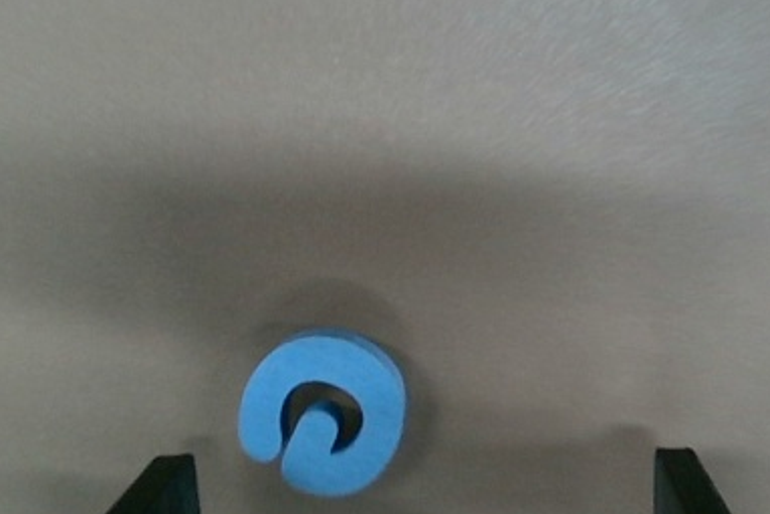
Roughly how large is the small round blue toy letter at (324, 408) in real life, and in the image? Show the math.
True size ≈ 3.0 cm
Opposite edges: (260, 363), (392, 455)
Apparent size = √((392 − 260)² + (455 − 363)²) = 161 px
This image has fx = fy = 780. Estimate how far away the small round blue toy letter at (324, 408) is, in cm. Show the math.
Depth = focal length × true size ÷ apparent size = 780 × 3.0 ÷ 161 = 14.5 cm
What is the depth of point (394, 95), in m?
0.151
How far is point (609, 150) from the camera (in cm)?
15.3
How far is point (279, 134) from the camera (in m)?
0.152
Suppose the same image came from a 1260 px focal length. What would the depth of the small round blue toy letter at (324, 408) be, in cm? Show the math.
Depth = focal length × true size ÷ apparent size = 1260 × 3.0 ÷ 161 = 23.5 cm
